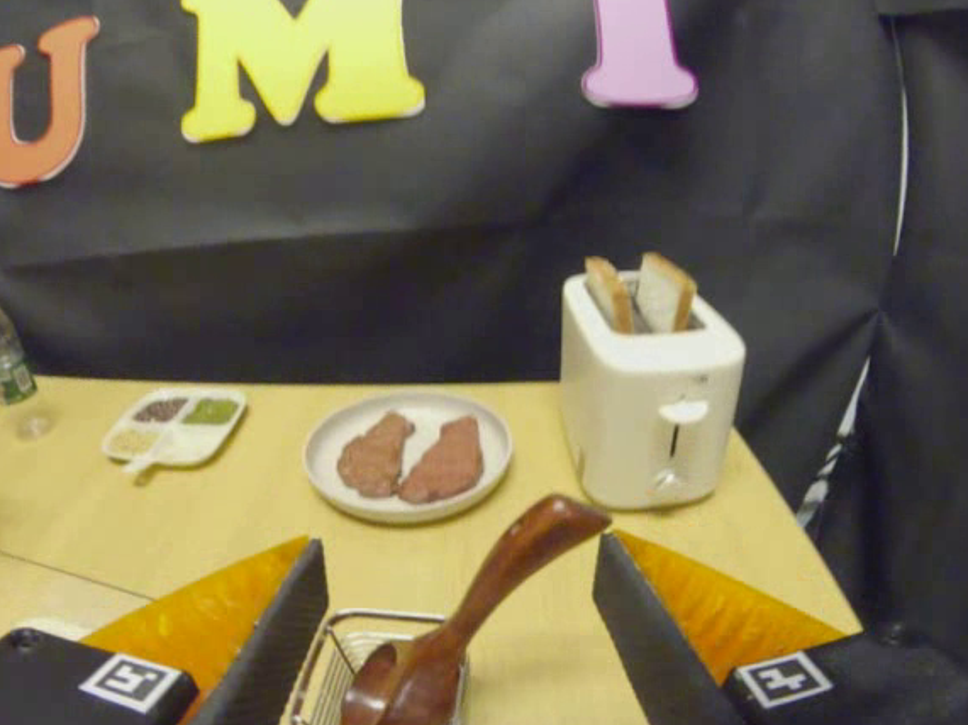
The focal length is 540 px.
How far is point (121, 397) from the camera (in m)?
0.67
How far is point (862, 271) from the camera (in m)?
0.71
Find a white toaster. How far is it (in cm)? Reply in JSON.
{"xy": [646, 409], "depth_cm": 37.8}
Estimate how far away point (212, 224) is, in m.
0.72
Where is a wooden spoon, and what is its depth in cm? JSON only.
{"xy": [461, 627], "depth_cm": 20.4}
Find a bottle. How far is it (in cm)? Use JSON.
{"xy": [0, 351], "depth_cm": 50.2}
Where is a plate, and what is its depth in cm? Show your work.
Location: (324, 449)
Edge pixels: (305, 457), (511, 457)
Apparent size = 511 - 305 = 206 px
Actual size ~ 19.9 cm
Distance = focal length * actual size / apparent size = 540 * 19.9 / 206 = 52.2 cm
